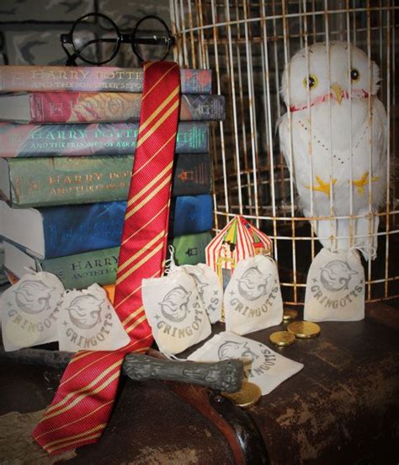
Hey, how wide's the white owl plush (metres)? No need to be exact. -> 0.11 metres
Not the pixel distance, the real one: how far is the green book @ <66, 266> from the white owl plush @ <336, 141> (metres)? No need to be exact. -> 0.32 metres
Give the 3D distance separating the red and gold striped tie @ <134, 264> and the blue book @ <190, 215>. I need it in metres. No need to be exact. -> 0.10 metres
